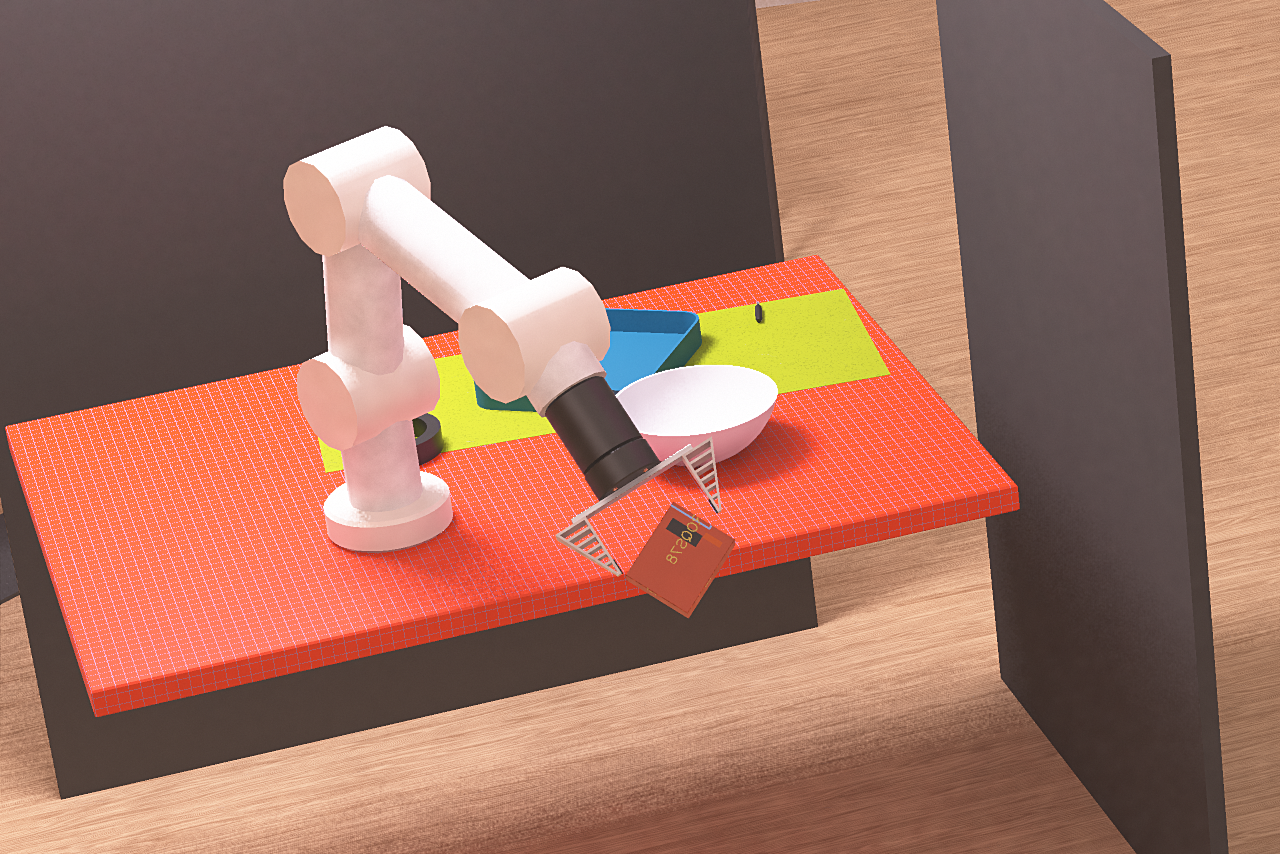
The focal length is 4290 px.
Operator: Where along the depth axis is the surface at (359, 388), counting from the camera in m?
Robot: 4.31
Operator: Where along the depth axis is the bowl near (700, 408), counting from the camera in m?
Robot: 4.57
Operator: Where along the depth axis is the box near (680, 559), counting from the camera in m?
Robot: 4.05
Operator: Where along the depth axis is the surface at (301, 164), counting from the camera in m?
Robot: 4.22
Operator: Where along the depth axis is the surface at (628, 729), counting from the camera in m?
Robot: 5.26
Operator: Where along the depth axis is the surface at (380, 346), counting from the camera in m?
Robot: 4.31
